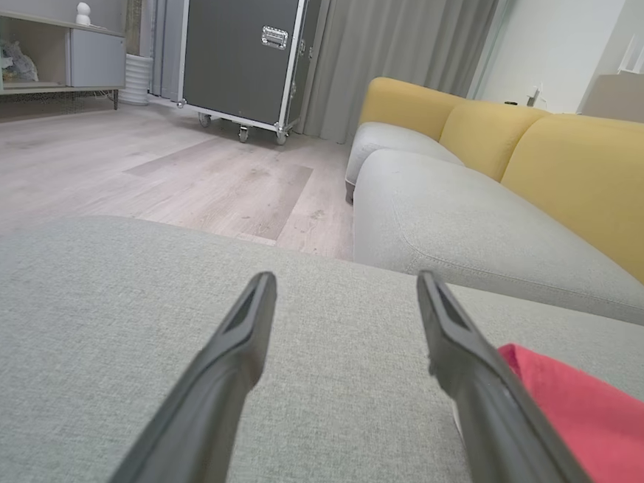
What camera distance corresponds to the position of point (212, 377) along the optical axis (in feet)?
0.23

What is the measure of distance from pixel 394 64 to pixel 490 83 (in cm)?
89.6

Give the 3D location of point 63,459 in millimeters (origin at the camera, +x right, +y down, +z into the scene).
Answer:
(-117, 99, 161)

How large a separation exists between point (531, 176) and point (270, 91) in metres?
1.74

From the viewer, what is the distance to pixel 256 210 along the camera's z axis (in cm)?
150.4

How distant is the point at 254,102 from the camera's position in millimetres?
2470

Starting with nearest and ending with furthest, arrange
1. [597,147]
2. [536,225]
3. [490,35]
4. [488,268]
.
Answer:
[488,268]
[536,225]
[597,147]
[490,35]

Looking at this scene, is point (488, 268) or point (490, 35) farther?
point (490, 35)

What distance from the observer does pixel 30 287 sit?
269 millimetres

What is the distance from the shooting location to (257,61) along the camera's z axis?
2370 millimetres

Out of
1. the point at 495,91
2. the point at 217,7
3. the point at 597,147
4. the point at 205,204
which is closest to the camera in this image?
the point at 597,147

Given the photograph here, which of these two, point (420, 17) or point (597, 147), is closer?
point (597, 147)

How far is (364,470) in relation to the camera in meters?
0.18

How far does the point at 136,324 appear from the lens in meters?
0.25

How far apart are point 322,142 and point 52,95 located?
2010mm

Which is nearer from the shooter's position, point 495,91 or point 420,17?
point 495,91

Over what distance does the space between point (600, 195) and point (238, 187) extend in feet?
4.58

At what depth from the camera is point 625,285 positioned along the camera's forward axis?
2.149 feet

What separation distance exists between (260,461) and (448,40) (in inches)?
148.94

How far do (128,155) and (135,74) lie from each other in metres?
1.42

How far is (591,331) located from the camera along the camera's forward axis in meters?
0.38

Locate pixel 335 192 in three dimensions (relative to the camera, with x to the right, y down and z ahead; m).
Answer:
(0.073, -0.266, 1.984)

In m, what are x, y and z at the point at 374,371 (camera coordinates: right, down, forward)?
(0.036, 0.090, 0.246)
